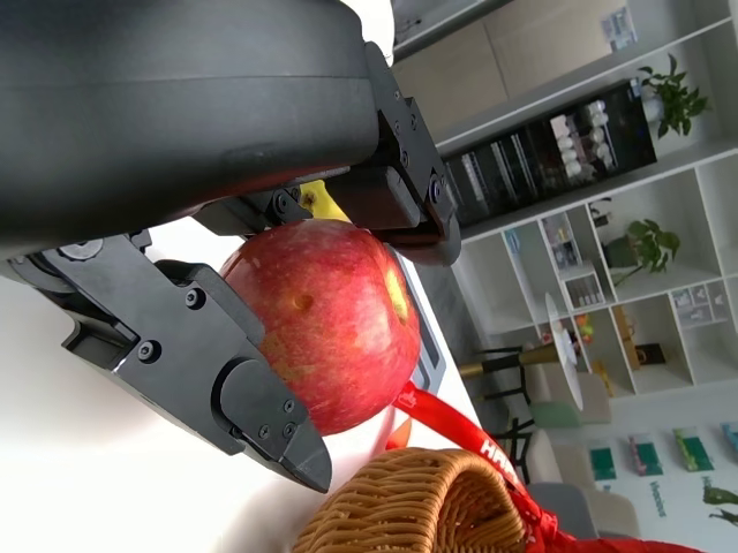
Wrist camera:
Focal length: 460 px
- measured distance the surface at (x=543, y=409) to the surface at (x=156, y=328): 126.5 inches
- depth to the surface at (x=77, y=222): 2.4 inches
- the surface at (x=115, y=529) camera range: 6.4 inches
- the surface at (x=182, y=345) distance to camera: 3.6 inches
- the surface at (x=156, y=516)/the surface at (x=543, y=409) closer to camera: the surface at (x=156, y=516)
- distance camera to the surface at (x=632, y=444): 127.1 inches
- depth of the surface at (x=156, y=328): 3.4 inches
